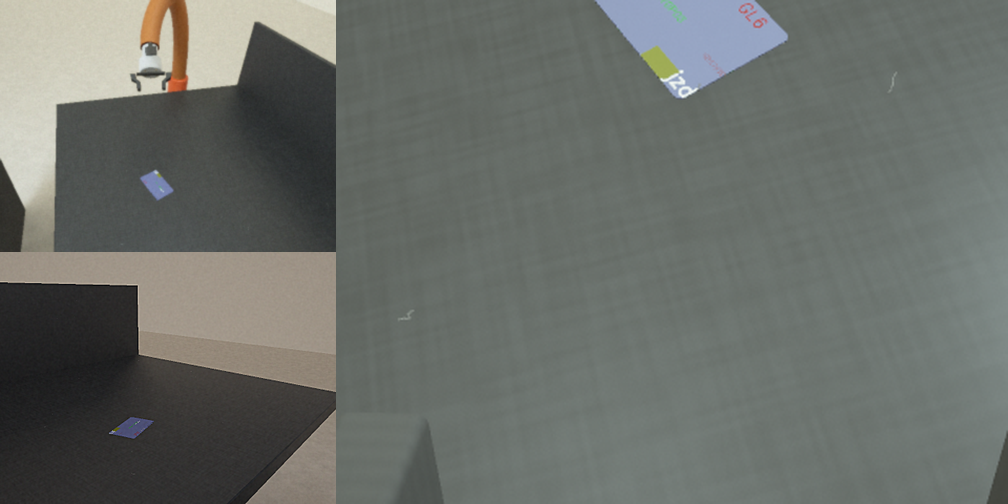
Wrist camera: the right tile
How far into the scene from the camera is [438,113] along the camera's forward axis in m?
0.327

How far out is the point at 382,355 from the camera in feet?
0.914

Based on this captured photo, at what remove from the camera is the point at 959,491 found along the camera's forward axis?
24.2 centimetres

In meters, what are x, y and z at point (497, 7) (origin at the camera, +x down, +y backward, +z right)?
(-0.107, -0.352, -0.077)

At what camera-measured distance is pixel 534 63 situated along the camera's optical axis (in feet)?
1.098

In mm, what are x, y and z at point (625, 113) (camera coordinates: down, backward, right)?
(-55, -319, -18)

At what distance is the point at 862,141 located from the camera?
303 mm

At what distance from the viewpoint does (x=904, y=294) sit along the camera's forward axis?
27.3cm

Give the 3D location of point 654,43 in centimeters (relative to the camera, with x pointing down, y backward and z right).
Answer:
(-8.6, -33.3, -0.7)

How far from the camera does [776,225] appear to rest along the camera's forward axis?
289mm

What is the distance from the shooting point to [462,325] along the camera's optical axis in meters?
0.281

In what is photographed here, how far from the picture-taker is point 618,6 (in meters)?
0.345
